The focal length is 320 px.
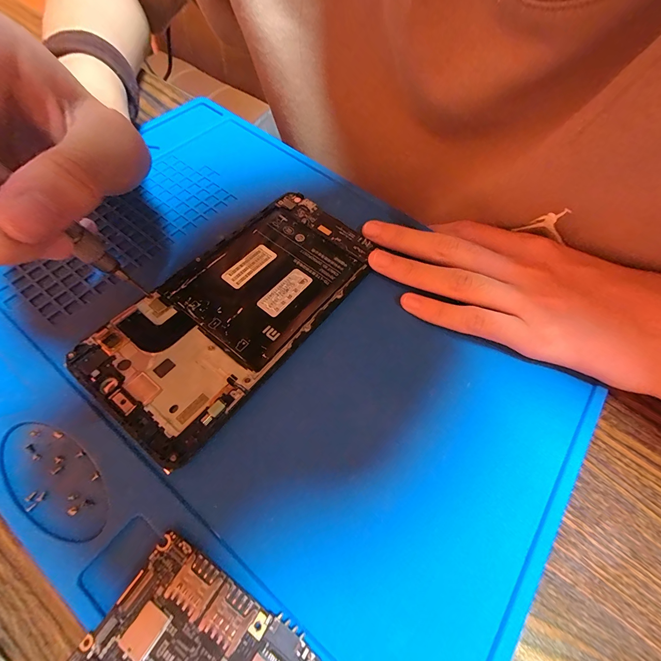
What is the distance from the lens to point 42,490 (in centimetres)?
11.9

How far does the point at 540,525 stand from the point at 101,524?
0.545 feet

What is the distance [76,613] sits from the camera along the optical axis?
103 millimetres

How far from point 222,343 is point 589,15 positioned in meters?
0.194

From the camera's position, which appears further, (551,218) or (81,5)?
(81,5)

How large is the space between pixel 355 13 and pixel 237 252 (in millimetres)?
180

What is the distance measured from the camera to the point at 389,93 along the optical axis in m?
0.223

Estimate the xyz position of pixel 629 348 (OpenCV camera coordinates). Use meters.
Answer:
(0.132, 0.008, 0.140)

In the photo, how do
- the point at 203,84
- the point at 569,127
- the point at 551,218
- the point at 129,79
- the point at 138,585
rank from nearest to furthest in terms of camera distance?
1. the point at 138,585
2. the point at 569,127
3. the point at 551,218
4. the point at 129,79
5. the point at 203,84

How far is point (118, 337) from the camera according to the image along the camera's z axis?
14.3cm

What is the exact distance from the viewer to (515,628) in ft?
0.354

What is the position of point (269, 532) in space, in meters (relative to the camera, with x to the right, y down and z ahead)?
(-0.023, 0.076, 0.119)

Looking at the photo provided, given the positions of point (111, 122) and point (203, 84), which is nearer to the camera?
point (111, 122)

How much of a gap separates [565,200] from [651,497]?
138 mm

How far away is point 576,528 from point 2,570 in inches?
8.37

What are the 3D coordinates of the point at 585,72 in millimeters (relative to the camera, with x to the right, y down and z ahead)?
(103, -104, 127)

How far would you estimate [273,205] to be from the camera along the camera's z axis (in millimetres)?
189

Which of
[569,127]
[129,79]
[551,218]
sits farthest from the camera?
[129,79]

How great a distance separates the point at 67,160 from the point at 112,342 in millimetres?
75

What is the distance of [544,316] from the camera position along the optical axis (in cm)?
14.8

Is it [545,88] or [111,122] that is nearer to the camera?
[111,122]

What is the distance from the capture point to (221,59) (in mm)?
746

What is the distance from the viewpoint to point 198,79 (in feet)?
2.414
